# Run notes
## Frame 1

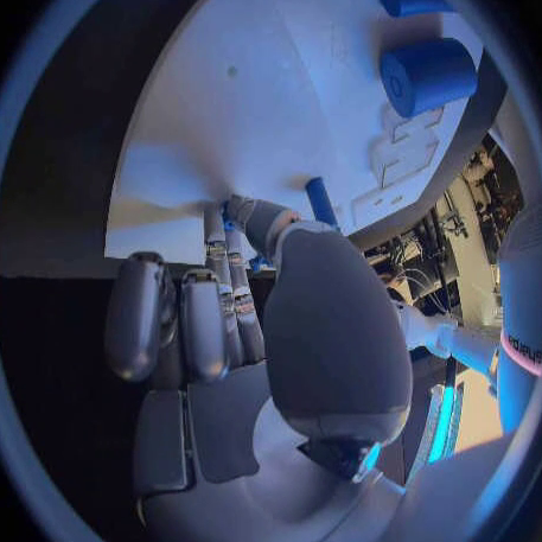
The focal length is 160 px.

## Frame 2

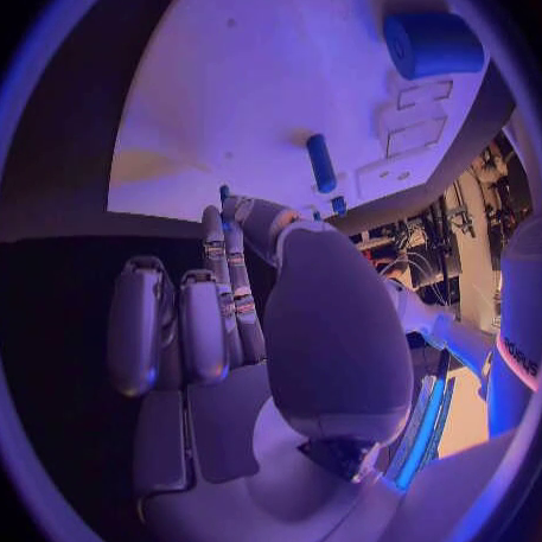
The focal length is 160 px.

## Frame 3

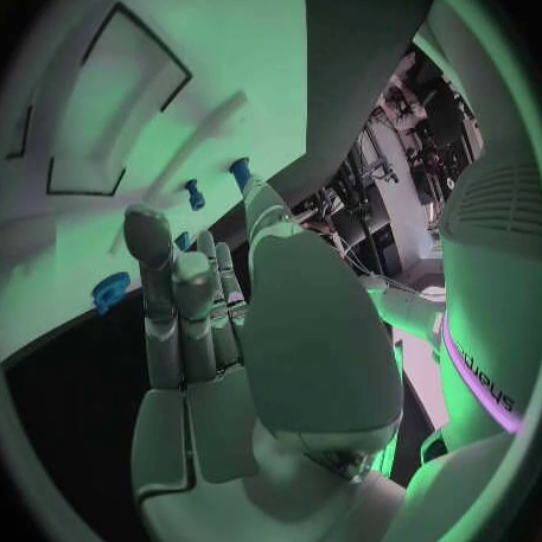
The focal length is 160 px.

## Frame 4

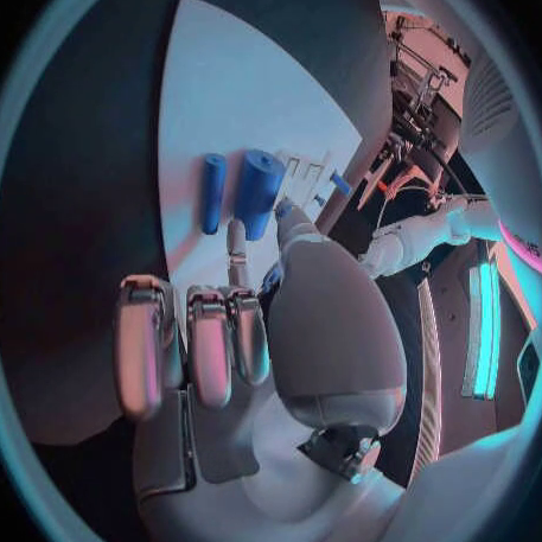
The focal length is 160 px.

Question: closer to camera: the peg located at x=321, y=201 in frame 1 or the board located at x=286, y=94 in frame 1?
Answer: The board is the nearer one.

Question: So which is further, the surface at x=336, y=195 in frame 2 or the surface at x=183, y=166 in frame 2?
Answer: The farther one is the surface at x=336, y=195 in frame 2.

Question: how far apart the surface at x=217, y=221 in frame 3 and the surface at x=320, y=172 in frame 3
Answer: I'd say 29.4 cm.

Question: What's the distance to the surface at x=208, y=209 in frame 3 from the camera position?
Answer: Estimated at 19.8 cm.

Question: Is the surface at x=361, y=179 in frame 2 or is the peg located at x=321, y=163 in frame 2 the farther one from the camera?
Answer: The surface at x=361, y=179 in frame 2 is farther.

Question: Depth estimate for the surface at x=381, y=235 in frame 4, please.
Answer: Around 39.8 cm.

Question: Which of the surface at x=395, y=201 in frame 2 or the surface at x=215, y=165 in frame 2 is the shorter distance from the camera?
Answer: The surface at x=215, y=165 in frame 2 is closest.

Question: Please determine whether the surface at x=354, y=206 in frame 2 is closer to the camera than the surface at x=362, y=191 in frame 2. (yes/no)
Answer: No.

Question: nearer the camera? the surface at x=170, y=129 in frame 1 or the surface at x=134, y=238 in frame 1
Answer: Going with the surface at x=170, y=129 in frame 1.

